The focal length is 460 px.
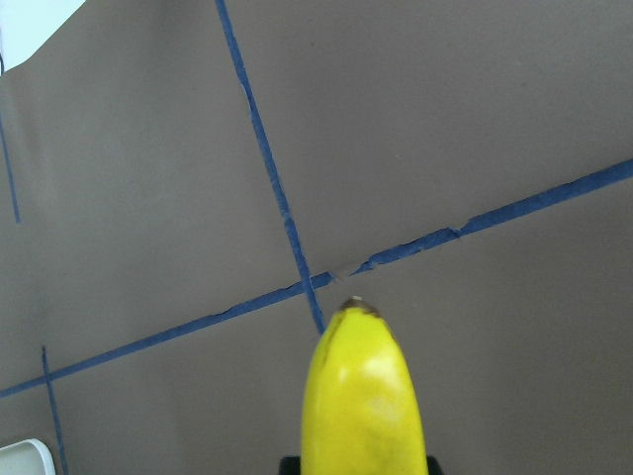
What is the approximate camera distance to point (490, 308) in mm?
307

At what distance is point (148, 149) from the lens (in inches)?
18.70

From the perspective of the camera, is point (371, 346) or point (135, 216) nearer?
point (371, 346)

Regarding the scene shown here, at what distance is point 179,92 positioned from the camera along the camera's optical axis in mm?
454

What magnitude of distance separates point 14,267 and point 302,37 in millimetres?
494

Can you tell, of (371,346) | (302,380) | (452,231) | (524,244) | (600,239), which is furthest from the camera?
(302,380)

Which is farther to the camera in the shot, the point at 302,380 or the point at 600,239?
the point at 302,380

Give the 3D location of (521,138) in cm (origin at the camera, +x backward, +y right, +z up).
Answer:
(-29.8, 13.3, 6.4)

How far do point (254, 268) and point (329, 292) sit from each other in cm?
7.7

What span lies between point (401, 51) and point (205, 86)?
195 mm

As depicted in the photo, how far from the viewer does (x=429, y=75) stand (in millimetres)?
329

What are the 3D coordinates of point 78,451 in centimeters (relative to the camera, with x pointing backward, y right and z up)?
(-53.0, -27.8, -25.1)

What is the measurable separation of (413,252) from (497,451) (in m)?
0.143

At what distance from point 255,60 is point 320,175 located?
0.414 feet

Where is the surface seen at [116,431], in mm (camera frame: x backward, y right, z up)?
(-496, -219, -213)

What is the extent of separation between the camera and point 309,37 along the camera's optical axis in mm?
380

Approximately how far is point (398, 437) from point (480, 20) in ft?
0.953

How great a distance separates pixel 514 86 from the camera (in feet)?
0.985

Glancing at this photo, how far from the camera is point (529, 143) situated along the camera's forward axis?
0.295 meters

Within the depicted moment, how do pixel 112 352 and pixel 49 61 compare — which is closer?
pixel 112 352

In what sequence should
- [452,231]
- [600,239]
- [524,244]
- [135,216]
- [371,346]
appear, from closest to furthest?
[371,346]
[600,239]
[524,244]
[452,231]
[135,216]

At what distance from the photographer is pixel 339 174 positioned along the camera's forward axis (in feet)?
1.193

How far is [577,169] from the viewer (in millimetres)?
282
